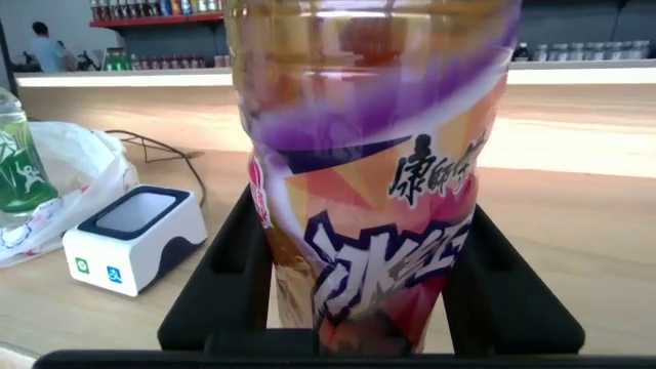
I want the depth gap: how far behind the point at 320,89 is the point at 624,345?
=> About 7.6 in.
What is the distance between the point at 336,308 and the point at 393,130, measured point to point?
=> About 1.9 in.
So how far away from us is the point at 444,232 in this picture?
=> About 3.1 in.
